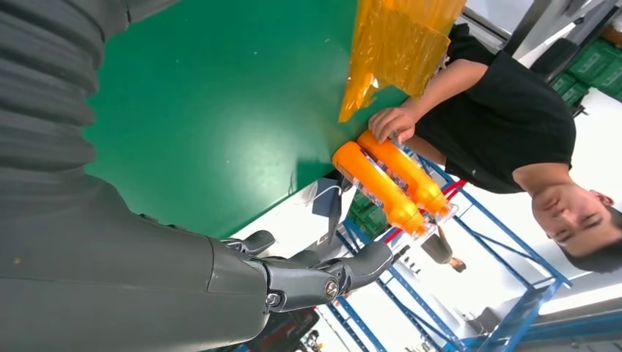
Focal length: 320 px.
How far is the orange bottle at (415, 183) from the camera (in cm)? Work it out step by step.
True size ~ 22.6 cm
Edge pixels: (364, 132), (448, 215)
Size in pixels = sqrt((448 - 364)**2 + (215 - 132)**2) = 118 px
Depth = focal length * true size / size in pixels = 320 * 22.6 / 118 = 61.3 cm
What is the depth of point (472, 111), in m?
0.783
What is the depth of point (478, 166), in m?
0.829
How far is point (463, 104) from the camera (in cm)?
79.6
